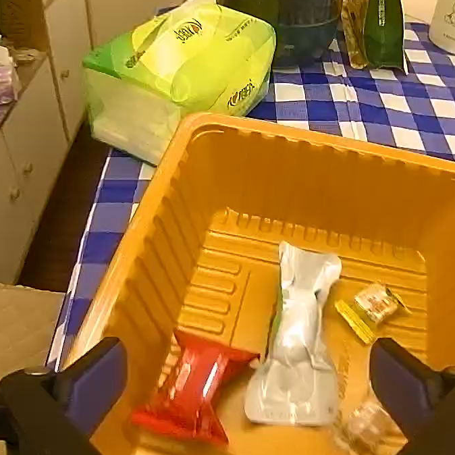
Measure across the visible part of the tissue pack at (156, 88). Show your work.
Actual size ≈ 16.9 cm
Edges: (91, 126), (269, 25)
Size in pixels = √((269 − 91)² + (126 − 25)²) = 205 px
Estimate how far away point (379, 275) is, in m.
0.334
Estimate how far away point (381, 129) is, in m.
0.439
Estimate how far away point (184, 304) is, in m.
0.311
